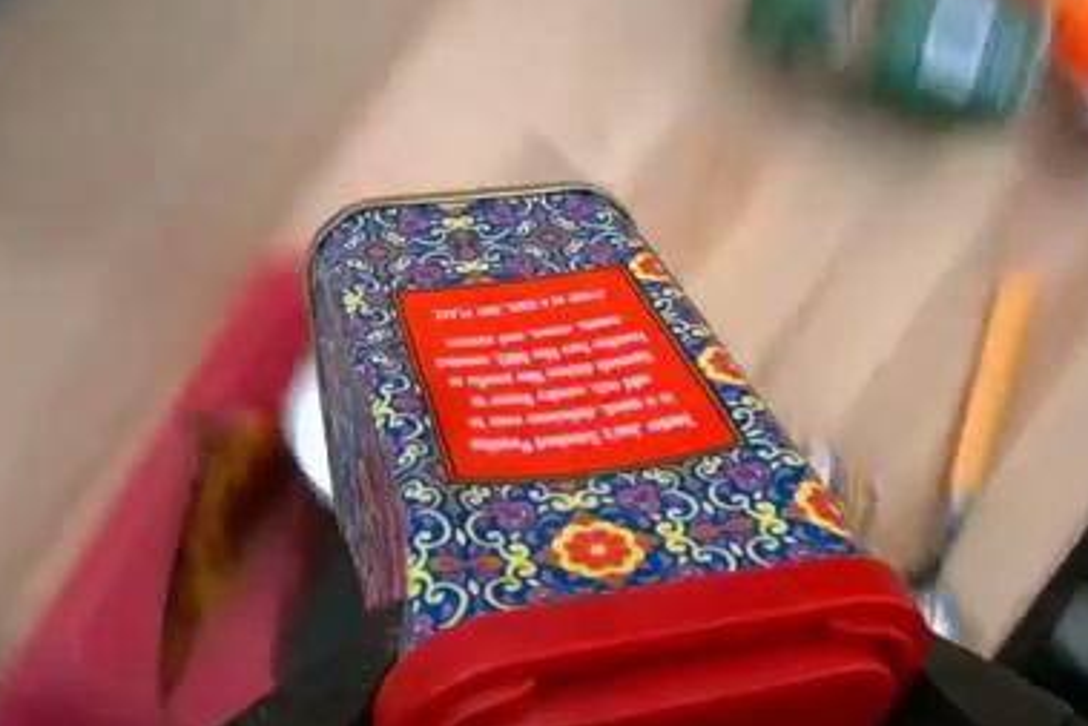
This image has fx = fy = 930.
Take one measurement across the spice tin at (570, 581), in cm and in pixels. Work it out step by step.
True size: about 3.9 cm
Endpoints: (401, 605), (850, 543)
Size in the image = sqrt((850 - 401)^2 + (605 - 543)^2) = 453 px
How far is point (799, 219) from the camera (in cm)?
37.2
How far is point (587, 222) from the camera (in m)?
0.12
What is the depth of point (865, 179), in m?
0.38
